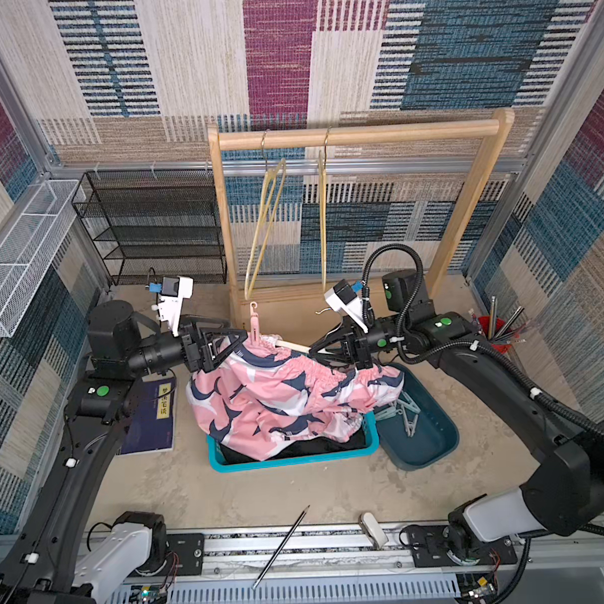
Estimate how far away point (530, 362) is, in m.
1.003
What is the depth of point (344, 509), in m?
0.805
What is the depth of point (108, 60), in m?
0.778
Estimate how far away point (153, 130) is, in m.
0.892
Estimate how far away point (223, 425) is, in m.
0.788
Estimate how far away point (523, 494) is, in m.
0.488
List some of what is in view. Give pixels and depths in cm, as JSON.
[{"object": "white clothespin", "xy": [410, 426], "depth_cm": 89.8}, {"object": "thin metal rod", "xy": [299, 520], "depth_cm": 78.9}, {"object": "black wire shelf rack", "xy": [149, 227], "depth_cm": 111.6}, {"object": "small white block", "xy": [370, 528], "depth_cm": 75.3}]
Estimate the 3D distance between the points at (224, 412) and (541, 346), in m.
0.802
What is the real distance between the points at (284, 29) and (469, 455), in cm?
98.0
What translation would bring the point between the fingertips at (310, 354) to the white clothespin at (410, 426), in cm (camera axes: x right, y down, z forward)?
25.6, 19.2, 20.2
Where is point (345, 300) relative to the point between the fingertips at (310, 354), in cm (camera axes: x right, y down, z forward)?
5.4, -9.5, -5.6
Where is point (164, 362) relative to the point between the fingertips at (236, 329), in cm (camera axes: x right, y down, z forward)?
-10.3, 4.7, -6.6
